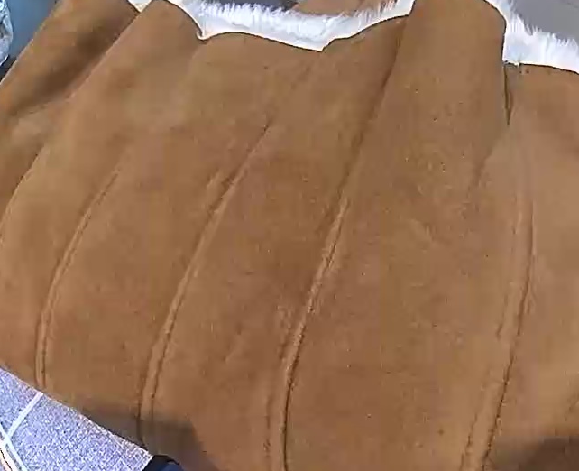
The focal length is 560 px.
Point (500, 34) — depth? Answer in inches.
Roughly 6.8 inches.

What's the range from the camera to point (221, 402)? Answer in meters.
Roughly 0.193 meters.

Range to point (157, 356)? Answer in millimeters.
Roughly 213 millimeters.

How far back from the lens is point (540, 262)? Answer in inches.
Roughly 6.5 inches.

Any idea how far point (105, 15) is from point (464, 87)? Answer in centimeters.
Roughly 23.8 centimeters.

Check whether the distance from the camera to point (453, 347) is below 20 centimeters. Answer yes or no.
Yes.

